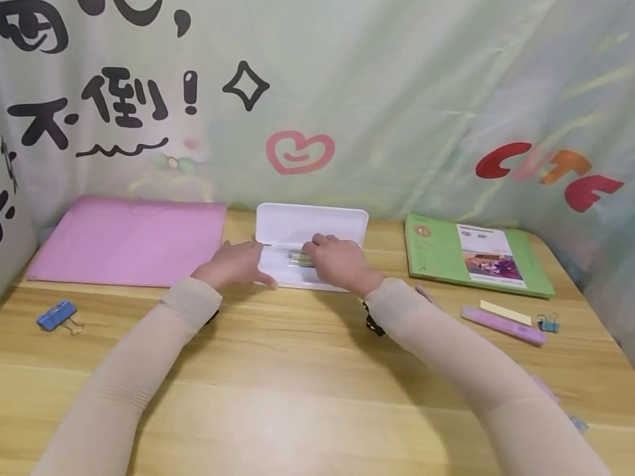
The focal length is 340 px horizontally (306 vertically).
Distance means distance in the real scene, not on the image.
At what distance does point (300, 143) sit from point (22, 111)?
0.437m

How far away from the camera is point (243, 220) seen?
70.6 centimetres

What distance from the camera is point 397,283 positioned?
472 mm

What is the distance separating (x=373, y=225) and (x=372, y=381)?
392 mm

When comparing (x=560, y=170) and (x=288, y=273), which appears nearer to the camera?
(x=288, y=273)

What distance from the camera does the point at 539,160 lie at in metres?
0.662

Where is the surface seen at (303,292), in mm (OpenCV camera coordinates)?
(-25, 105, 582)

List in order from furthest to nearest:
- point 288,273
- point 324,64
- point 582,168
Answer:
1. point 582,168
2. point 288,273
3. point 324,64

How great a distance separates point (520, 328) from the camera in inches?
23.06

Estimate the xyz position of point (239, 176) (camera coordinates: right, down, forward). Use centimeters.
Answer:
(-15.3, -13.5, 65.0)

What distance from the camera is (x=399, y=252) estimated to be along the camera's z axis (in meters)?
0.716

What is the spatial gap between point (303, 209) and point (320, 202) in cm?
11.0

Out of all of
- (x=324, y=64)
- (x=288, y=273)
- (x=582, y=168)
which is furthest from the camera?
(x=582, y=168)

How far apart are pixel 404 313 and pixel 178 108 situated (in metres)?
0.481

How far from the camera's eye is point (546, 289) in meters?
0.651

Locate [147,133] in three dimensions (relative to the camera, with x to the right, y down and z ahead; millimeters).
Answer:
(-298, -205, 556)

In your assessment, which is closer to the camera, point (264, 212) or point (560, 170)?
point (264, 212)

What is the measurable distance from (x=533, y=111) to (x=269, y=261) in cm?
48.4

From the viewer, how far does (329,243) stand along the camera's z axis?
559 mm

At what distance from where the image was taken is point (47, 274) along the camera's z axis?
0.518 metres

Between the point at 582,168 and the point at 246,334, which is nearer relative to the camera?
the point at 246,334

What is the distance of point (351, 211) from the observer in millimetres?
617

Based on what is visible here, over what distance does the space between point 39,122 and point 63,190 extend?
16.0cm
